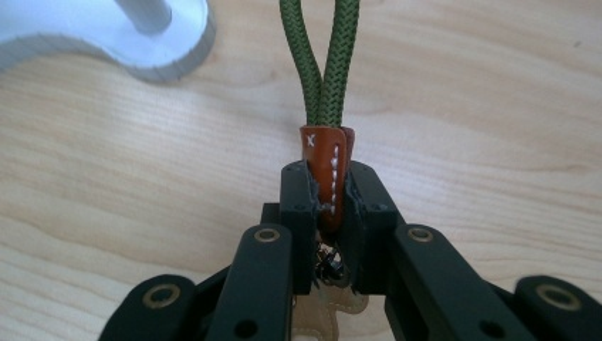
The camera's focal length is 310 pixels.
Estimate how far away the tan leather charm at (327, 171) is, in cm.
9.3
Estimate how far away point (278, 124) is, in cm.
16.4
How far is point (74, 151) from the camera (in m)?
0.16
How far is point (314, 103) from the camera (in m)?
0.09
